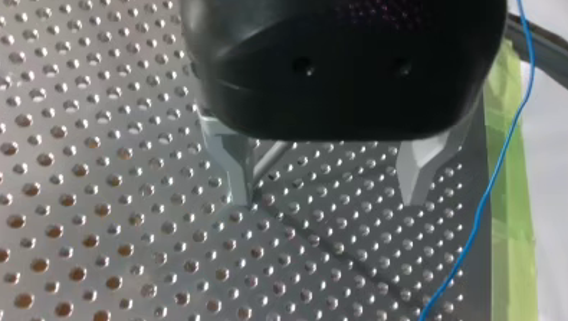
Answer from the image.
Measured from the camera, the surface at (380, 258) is 329 mm away.
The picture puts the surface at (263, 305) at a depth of 282 mm.
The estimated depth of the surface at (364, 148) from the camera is 363 mm.
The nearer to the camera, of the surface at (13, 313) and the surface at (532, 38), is the surface at (13, 313).
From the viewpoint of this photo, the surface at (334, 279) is 308 mm away.
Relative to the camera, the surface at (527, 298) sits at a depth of 369 mm.
